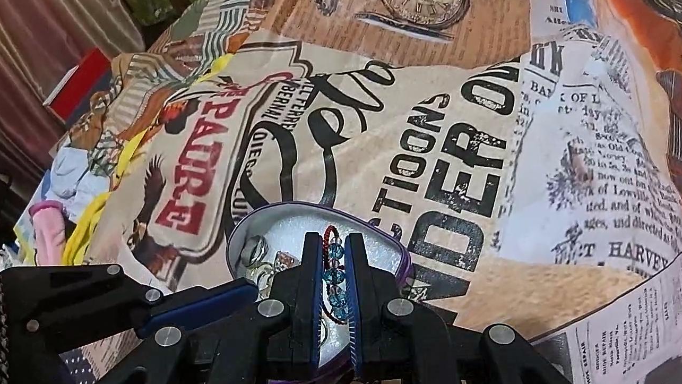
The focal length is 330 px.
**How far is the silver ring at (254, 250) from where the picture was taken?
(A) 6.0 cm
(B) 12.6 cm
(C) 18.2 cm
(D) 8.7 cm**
C

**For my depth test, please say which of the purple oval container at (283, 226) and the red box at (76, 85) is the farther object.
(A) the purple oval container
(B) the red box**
B

